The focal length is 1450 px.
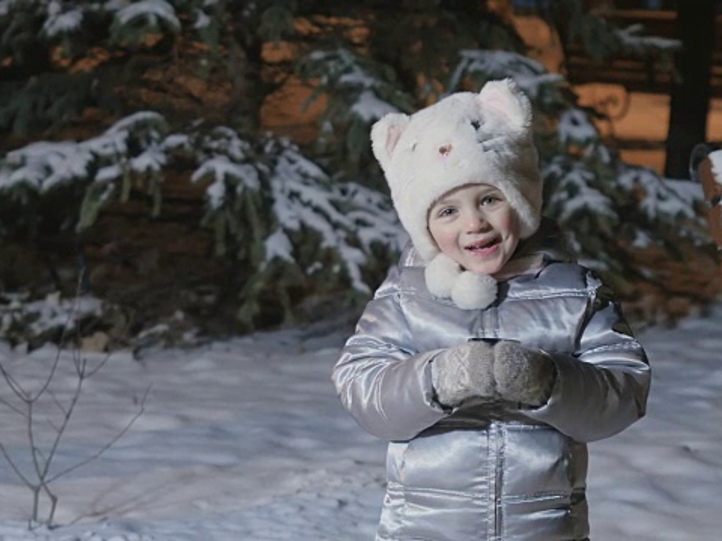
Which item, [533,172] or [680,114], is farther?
[680,114]

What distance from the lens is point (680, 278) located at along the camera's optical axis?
844cm

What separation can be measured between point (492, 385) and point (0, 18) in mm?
4935

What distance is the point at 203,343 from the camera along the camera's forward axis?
694 cm

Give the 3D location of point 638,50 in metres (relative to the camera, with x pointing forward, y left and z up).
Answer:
(6.94, -1.33, 1.05)

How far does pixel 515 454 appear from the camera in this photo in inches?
96.5

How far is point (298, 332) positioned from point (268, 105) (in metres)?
1.20

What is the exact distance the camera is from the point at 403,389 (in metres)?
2.35

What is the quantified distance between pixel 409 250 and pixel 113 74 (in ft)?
14.5

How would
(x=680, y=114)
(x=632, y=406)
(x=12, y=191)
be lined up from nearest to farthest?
(x=632, y=406) → (x=12, y=191) → (x=680, y=114)

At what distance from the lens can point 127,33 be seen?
20.7ft

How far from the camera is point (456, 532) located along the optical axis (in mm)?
2458

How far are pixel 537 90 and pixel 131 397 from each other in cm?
221

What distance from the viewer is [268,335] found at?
23.4 ft

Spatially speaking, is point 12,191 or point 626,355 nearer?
point 626,355

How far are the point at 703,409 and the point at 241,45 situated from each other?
2.83 meters

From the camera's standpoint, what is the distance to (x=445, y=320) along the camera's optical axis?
248 centimetres

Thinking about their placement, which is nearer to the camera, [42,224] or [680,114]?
[42,224]

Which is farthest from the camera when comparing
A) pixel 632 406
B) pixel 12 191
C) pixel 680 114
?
pixel 680 114

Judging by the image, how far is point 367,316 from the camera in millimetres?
2582

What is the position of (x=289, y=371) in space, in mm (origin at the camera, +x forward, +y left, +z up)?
(6474, 318, -452)

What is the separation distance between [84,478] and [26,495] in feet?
0.86

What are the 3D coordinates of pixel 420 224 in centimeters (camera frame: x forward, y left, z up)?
(251, -10, 8)
